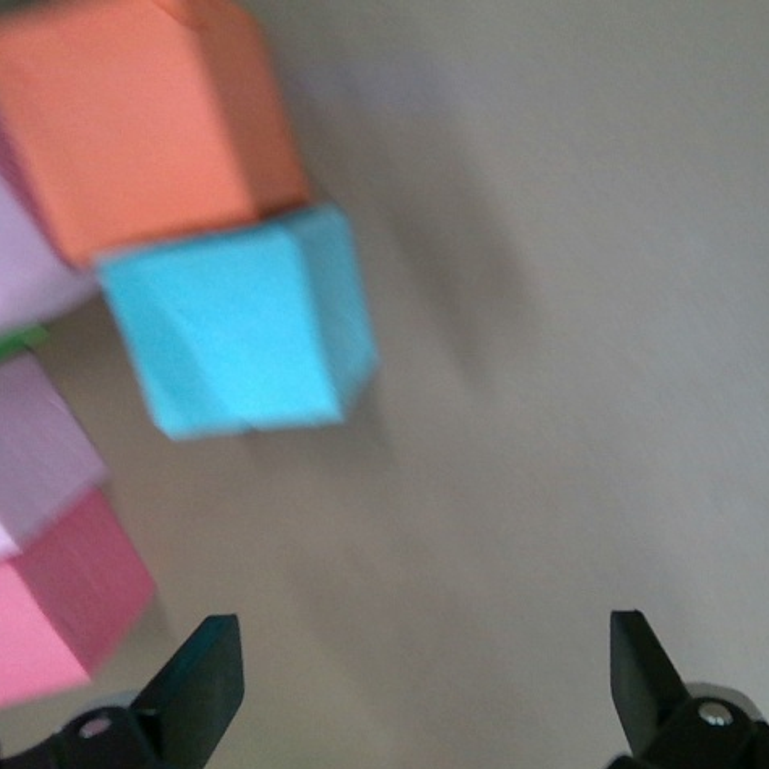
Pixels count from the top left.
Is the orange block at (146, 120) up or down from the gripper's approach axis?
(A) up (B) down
A
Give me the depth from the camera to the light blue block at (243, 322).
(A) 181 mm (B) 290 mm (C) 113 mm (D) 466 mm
A
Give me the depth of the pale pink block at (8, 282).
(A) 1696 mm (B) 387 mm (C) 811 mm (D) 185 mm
D
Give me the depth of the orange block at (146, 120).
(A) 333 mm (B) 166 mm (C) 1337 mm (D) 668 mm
B
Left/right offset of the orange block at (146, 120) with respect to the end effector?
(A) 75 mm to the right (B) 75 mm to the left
B
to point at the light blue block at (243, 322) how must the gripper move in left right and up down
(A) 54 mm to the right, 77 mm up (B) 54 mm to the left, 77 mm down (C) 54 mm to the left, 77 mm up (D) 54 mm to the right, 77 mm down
C
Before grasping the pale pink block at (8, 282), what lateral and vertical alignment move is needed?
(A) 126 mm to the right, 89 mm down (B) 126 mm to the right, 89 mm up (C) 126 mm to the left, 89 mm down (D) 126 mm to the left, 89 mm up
D
